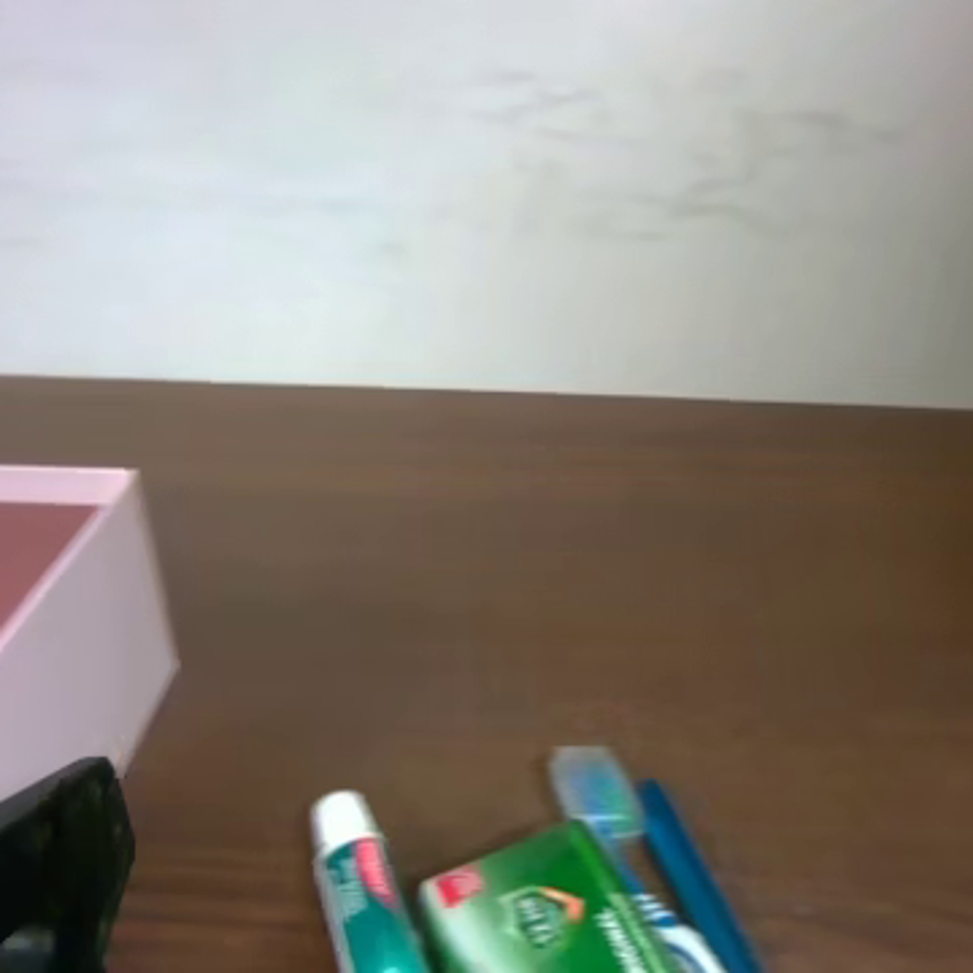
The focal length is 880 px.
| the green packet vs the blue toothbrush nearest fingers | green packet |
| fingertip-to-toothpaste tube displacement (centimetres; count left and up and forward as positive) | (5.2, -14.2, 11.0) |
